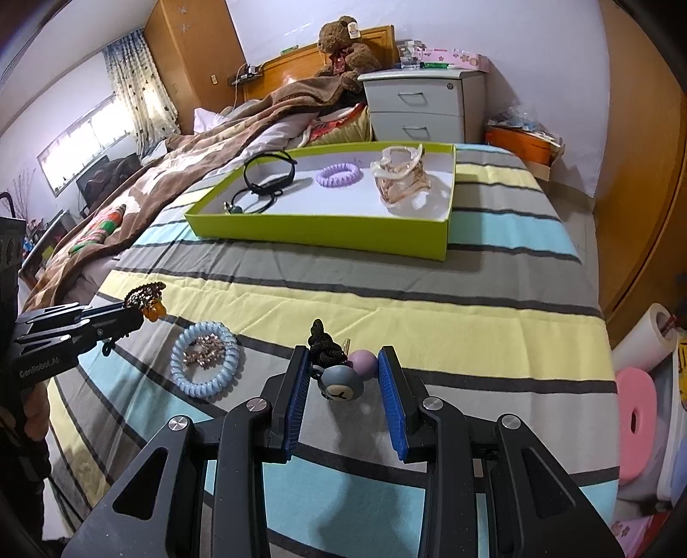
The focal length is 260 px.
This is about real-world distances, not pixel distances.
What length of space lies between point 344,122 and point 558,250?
3.197 ft

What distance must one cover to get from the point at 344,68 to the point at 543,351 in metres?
1.267

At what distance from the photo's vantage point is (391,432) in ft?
0.261

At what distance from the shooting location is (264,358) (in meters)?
0.154

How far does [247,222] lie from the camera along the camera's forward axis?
0.218 metres

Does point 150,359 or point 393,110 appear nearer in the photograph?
point 150,359

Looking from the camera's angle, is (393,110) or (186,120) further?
(186,120)

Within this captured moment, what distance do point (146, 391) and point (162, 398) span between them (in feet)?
0.074

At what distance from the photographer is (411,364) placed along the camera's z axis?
131mm

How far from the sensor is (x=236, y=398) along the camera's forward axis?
139 mm

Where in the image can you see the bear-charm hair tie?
(339, 380)

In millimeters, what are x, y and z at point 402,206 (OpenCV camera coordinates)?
(54, -72, 222)

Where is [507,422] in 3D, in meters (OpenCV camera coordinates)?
(0.051, 0.041, 0.062)

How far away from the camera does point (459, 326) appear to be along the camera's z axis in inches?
5.44

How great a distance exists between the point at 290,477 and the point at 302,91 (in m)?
1.252

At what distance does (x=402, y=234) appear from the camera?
0.168 meters

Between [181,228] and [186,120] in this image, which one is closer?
[181,228]

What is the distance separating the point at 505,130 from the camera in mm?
779
